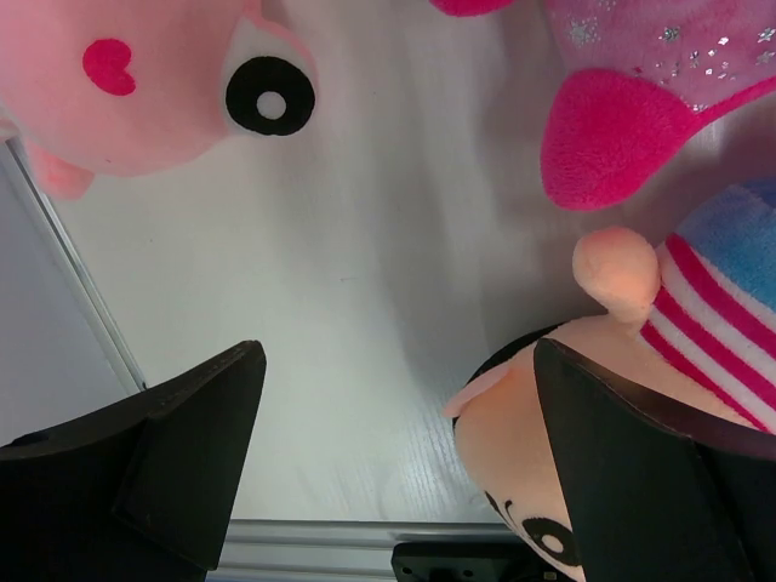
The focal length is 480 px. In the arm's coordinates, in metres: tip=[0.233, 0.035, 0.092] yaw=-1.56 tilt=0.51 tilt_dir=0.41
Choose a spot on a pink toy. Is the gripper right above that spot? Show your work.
Pink toy: at (661, 67)
Spot straight below the gripper: (433, 270)
Error right in the image: about 0.067 m
Error up in the image: about 0.081 m
Image right, in the arm's axes = (cos(yaw), sin(yaw)) = (cos(-1.56), sin(-1.56)) = (0.011, -1.000)
Image up, in the arm's axes = (-sin(yaw), cos(yaw)) = (1.000, 0.011)
Move = error right * image right + error up * image up = 0.067 * (0.011, -1.000) + 0.081 * (1.000, 0.011) = (0.082, -0.066) m
New position = tip + move = (0.233, 0.035) + (0.082, -0.066) = (0.315, -0.031) m
Length of the move = sqrt(0.082^2 + (-0.066)^2) = 0.105 m
Lined up (within 0.02 m)? 0.105 >= 0.02, so no
